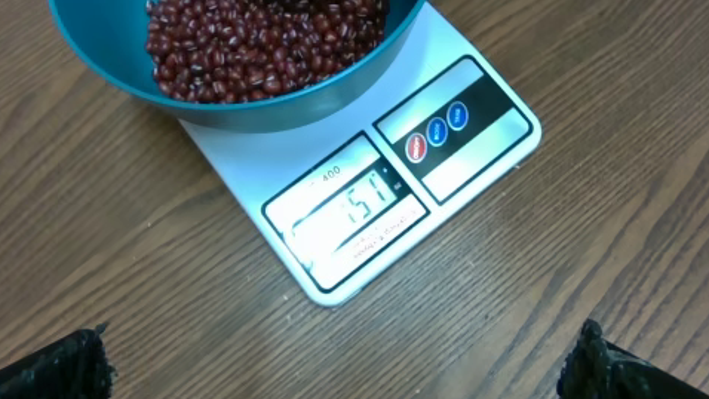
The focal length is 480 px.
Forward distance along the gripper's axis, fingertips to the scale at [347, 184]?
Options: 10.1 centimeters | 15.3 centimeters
15.3 centimeters
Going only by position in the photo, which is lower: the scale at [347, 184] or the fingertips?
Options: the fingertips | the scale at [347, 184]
the fingertips
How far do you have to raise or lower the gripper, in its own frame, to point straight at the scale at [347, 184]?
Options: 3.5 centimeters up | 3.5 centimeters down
3.5 centimeters down
